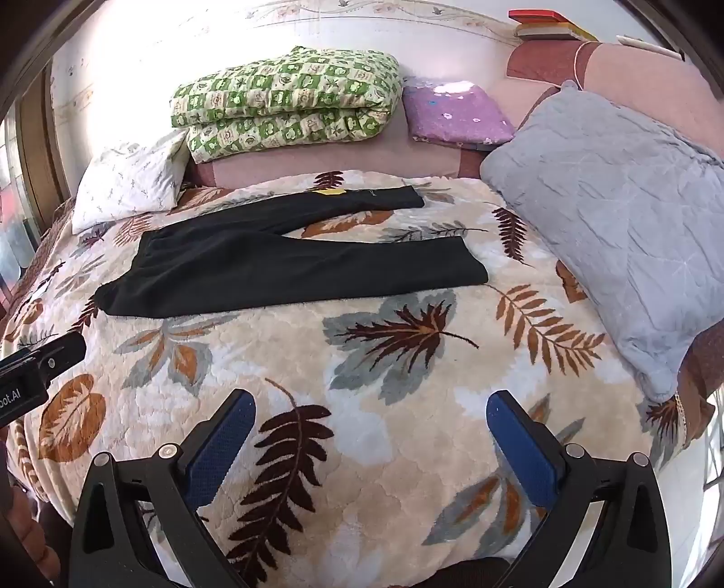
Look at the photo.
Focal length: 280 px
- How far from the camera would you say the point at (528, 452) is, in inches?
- The depth is 2.8 inches.
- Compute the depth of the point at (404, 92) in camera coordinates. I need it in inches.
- Maybe 22.9 inches.
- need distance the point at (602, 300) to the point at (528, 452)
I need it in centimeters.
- The distance is about 34.5 centimeters.
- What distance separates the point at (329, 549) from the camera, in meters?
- Roughly 0.136 meters.
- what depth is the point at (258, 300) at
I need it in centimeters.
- That's 29.4 centimeters.
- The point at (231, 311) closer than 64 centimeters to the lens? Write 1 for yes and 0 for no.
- 1
